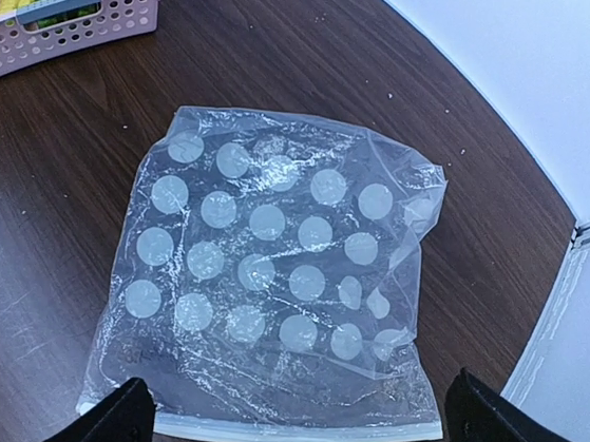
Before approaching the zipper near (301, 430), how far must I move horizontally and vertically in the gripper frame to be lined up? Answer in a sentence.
To line the gripper up with the zipper near (301, 430) in its own frame, it should move 0.3 centimetres right and 16.1 centimetres down.
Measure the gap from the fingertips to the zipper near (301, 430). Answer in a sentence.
The Euclidean distance from the gripper fingertips to the zipper near (301, 430) is 18.4 centimetres.
